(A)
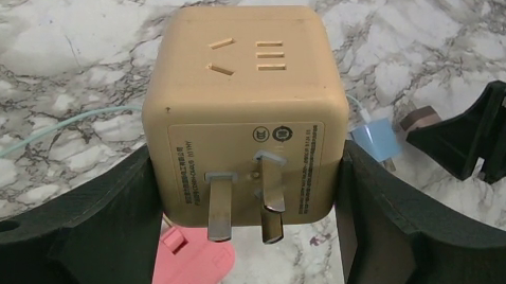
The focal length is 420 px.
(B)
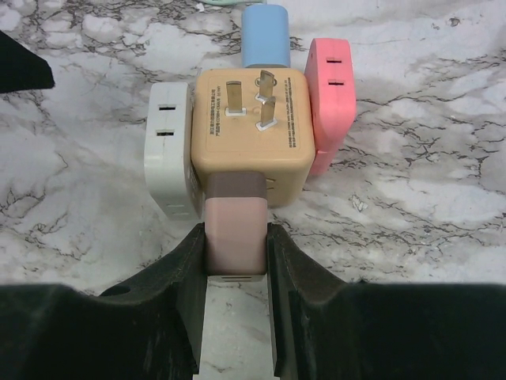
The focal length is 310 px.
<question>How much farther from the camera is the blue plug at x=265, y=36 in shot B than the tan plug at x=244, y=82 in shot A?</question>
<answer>0.051 m</answer>
